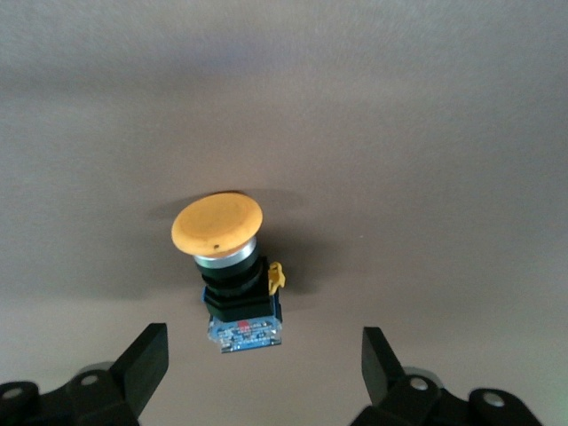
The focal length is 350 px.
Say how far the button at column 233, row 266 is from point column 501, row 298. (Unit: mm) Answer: Best guess: 169 mm.
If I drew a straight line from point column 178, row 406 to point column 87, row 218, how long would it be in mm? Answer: It's about 162 mm.
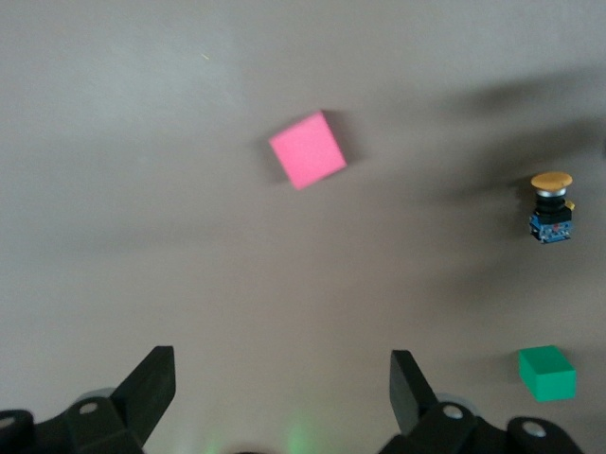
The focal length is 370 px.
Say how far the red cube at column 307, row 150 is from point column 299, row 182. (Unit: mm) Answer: Best guess: 34 mm.
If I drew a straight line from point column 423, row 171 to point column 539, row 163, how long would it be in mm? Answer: It's about 135 mm.
